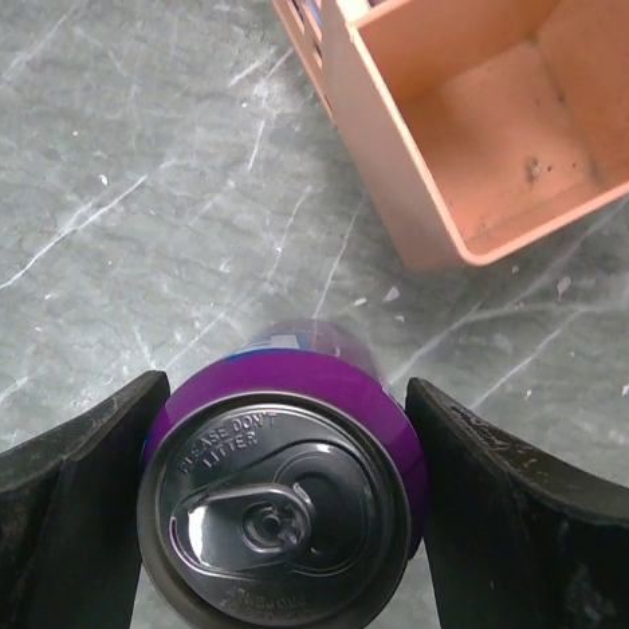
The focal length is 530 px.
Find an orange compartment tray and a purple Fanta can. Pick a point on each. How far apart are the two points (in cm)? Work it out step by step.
Orange compartment tray: at (492, 120), depth ≈ 20.0 cm
Purple Fanta can: at (282, 502), depth ≈ 10.1 cm
Difference across the image ≈ 13.7 cm
Depth difference = 20.0 - 10.1 = 9.9 cm
Straight-line distance = √(difference across the image² + depth difference²) = √(13.7² + 9.9²) = 16.9 cm
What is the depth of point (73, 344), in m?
0.220
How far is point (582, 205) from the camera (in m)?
0.119
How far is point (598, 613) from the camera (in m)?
0.064
